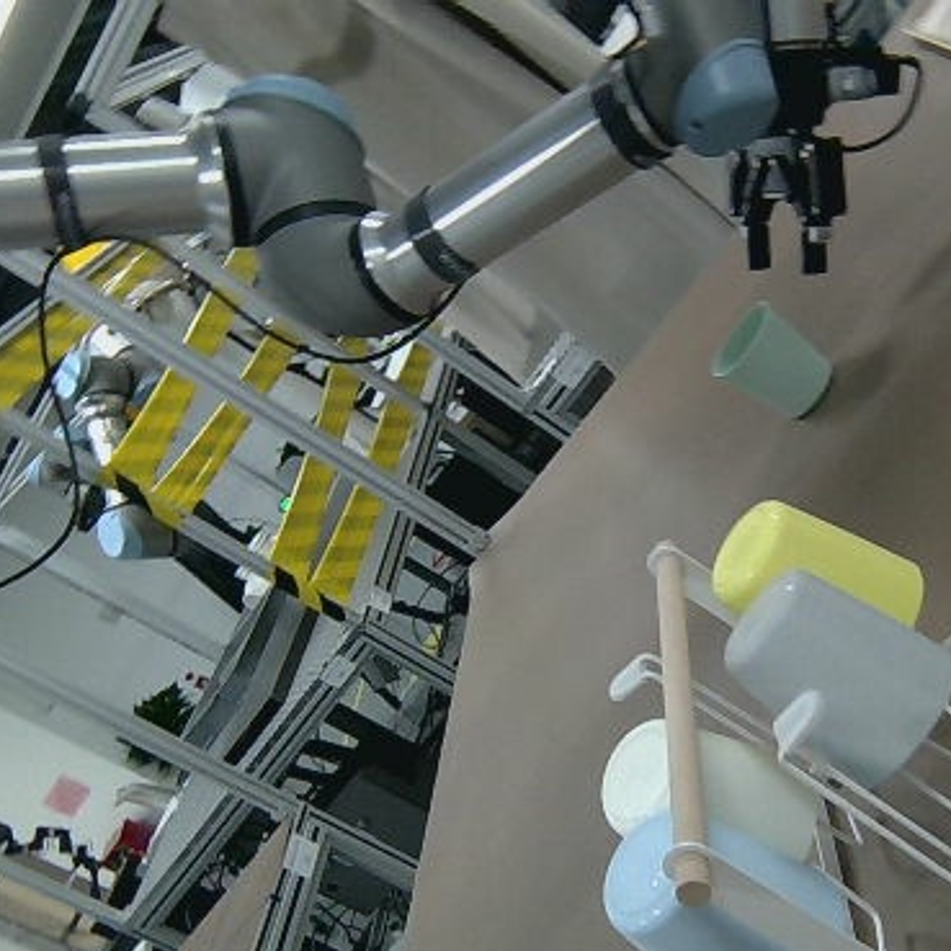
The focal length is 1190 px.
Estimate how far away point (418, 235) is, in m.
1.020
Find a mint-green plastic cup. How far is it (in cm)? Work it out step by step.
Position in the image: (764, 359)
Edges: (733, 334), (820, 395)
Size in the image = √((820 - 733)² + (395 - 334)²) = 106 px
Physical size ≈ 9.8 cm
Distance = focal length · physical size / size in the image = 1190 · 9.8 / 106 = 110.0 cm
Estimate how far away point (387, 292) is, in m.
1.053
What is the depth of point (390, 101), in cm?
204.0
